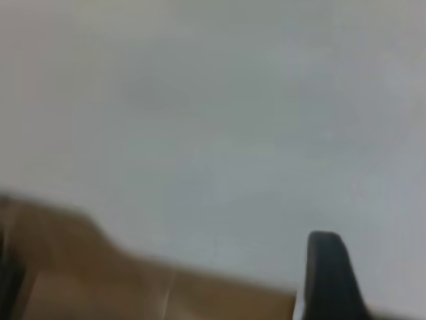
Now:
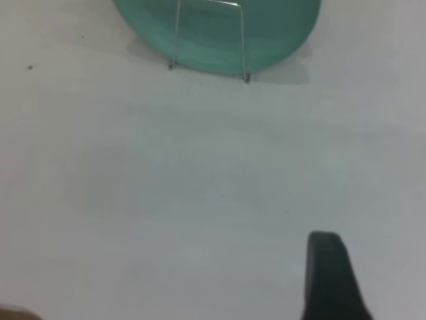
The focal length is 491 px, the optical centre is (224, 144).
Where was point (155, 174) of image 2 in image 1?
[210, 81]
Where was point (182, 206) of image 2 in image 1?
[235, 116]
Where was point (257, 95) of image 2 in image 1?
[324, 2]
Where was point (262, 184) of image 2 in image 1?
[319, 100]
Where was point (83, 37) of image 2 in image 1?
out of view
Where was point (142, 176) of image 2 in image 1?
[196, 81]
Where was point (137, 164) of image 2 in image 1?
[192, 69]
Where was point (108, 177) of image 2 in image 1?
[162, 79]
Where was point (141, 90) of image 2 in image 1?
out of view
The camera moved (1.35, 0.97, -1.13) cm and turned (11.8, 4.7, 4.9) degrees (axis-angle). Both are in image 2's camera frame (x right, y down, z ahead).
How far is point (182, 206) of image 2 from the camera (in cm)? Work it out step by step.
Same point in image 1: (235, 116)
Lens distortion: small
With the camera's turn undone = (235, 116) rotated by (-11.8, -4.7, -4.9) degrees = (196, 219)
Parallax in x = 196 - 182 = 14 px
Pixels from centre = 196 - 224 = -28 px
Depth = (focal length · move right - pixels from centre · move ahead) / parallax = (491 · 1.35 - (-28) · (-1.13)) / 14 = (662.85 - 31.64) / 14 = 631.21 / 14 = 45.1 cm
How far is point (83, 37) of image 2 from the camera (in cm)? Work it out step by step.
Same point in image 1: out of view, so can't triangulate
Depth by eye ≈ 55.6 cm
